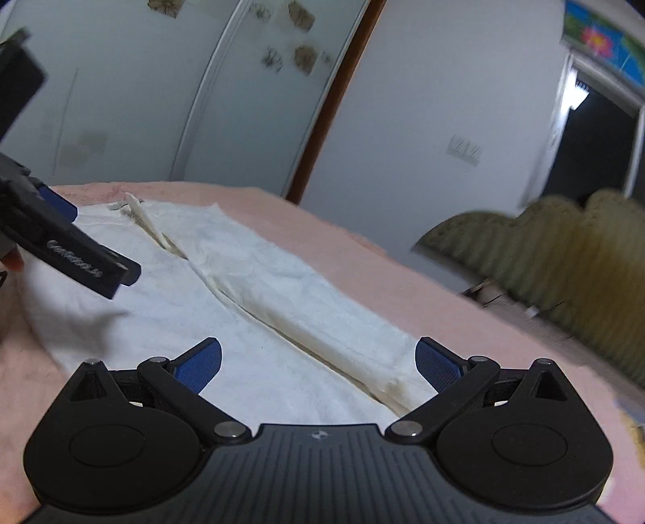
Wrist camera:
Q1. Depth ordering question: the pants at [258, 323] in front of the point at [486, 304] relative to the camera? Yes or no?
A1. yes

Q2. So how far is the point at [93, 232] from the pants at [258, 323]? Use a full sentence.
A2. The vector from the point at [93, 232] to the pants at [258, 323] has a length of 22.6 centimetres.

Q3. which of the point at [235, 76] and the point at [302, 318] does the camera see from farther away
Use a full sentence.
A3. Of the point at [235, 76] and the point at [302, 318], the one farther from the camera is the point at [235, 76].

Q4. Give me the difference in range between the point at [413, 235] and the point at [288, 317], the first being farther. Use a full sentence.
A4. The depth of the point at [413, 235] exceeds that of the point at [288, 317] by 117.7 centimetres.

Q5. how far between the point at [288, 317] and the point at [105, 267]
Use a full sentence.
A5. The point at [288, 317] and the point at [105, 267] sit about 18.7 centimetres from each other.

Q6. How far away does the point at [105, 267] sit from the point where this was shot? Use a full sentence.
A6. The distance between the lens and the point at [105, 267] is 12.3 centimetres.

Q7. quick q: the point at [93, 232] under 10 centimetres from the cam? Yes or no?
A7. no

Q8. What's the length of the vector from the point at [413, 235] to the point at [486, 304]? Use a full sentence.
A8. The Euclidean distance from the point at [413, 235] to the point at [486, 304] measures 56.1 centimetres.

